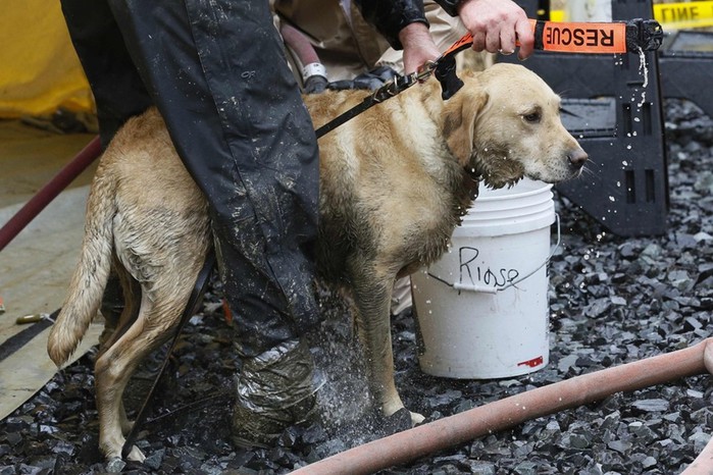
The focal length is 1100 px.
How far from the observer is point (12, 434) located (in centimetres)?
405

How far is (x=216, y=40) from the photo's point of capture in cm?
344

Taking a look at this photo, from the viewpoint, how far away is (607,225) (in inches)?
250

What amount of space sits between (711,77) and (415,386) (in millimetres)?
3969

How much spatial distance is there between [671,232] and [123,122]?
361 cm

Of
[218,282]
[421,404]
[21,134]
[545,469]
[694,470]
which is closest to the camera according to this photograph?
[694,470]

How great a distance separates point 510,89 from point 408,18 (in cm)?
69

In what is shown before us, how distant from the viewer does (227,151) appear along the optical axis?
353 cm

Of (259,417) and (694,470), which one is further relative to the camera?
(259,417)

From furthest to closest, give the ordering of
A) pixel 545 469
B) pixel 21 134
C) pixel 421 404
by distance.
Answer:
pixel 21 134 > pixel 421 404 > pixel 545 469

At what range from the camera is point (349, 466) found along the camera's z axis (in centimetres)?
326

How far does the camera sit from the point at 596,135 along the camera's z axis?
6.36 meters

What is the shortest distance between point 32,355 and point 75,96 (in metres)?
3.38

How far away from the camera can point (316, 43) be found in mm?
5328

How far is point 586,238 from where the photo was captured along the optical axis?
645 centimetres

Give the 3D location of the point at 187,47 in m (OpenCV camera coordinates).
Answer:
(-0.53, -0.60, 3.44)

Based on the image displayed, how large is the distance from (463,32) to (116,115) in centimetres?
215

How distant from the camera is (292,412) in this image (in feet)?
12.6

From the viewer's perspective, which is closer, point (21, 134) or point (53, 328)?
point (53, 328)

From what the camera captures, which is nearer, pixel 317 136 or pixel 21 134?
pixel 317 136

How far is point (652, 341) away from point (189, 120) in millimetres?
2365

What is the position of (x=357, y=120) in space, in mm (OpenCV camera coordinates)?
(4, -420, 3941)

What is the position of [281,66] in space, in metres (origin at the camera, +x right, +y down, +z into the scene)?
(-0.25, -0.56, 3.59)
